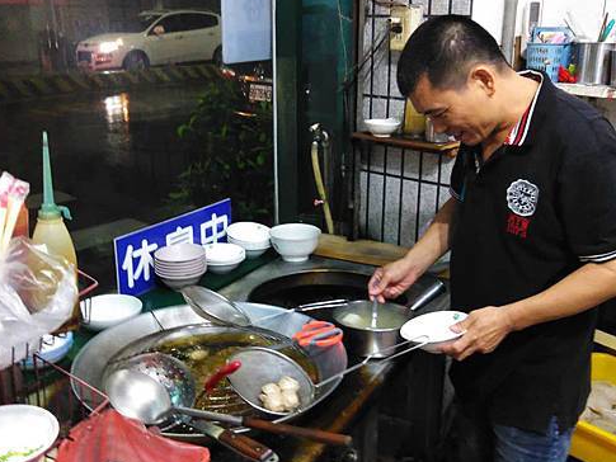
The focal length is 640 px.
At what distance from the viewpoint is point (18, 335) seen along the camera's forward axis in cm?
121

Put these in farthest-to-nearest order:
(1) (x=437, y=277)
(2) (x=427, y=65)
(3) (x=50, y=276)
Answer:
(1) (x=437, y=277) > (2) (x=427, y=65) > (3) (x=50, y=276)

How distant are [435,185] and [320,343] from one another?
133 centimetres

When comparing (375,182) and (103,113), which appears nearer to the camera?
(103,113)

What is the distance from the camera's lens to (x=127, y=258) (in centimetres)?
229

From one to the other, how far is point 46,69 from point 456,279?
1453mm

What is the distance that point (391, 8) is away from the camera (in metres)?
2.82

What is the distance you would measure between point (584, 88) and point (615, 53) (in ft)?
0.56

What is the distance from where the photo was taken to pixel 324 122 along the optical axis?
10.2 ft

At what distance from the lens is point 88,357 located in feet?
5.72

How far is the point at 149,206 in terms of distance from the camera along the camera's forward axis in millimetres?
2472

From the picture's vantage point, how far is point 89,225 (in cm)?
224

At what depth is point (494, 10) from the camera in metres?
2.78

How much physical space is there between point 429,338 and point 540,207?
0.48 metres

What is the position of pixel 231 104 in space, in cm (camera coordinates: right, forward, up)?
(-34, 280, 56)

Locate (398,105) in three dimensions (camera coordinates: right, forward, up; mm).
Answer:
(415, 2964, 577)

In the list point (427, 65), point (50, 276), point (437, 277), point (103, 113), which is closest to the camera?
point (50, 276)

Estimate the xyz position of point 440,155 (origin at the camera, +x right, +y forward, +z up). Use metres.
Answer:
(0.59, 2.87, 0.34)

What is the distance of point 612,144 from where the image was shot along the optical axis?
171 cm

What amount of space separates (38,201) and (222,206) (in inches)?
37.4

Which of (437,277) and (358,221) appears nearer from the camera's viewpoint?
(437,277)

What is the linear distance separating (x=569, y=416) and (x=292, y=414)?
0.93 meters

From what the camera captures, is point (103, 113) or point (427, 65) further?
point (103, 113)
